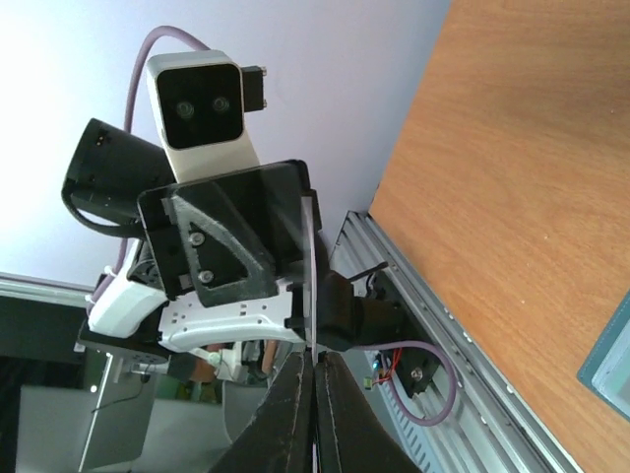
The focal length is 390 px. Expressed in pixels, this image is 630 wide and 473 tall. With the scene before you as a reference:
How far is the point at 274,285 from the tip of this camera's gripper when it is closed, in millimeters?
62

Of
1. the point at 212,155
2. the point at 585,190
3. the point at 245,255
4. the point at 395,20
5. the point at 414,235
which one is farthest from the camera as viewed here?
the point at 395,20

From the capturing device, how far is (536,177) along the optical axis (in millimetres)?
362

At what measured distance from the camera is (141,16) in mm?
569

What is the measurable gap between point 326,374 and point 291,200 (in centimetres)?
12.5

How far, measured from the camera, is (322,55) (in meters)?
0.65

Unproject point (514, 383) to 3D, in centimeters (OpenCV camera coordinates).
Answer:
(17.8, 13.2, 33.7)

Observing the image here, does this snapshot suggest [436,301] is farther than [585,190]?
Yes

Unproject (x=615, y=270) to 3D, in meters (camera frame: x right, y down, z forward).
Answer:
(0.220, 0.027, 0.277)

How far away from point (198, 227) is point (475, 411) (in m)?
0.34

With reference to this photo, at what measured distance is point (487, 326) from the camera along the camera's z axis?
381 mm

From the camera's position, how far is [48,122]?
2.009ft

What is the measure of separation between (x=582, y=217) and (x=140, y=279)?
39.3cm

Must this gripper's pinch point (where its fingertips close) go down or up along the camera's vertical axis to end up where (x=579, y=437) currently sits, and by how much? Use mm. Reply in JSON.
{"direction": "down", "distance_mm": 113}

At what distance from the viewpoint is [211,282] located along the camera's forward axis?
194 millimetres

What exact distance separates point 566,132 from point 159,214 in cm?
34.4

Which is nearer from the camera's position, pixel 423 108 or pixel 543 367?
pixel 543 367

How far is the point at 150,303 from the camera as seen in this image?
1.399 feet

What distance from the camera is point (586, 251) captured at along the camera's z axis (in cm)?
30.1

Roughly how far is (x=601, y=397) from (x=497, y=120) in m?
0.29

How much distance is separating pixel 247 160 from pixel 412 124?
460 mm

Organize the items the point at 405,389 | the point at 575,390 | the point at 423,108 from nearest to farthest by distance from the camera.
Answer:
1. the point at 575,390
2. the point at 405,389
3. the point at 423,108

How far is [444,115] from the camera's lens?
537mm

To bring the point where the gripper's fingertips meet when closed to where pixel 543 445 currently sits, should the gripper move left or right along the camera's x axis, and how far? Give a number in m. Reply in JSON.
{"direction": "right", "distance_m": 0.182}

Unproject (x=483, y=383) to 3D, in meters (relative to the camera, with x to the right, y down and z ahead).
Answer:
(0.171, 0.149, 0.382)

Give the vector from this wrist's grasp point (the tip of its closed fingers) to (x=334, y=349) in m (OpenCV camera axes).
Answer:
(0.026, 0.108, 0.381)

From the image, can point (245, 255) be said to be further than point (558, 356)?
No
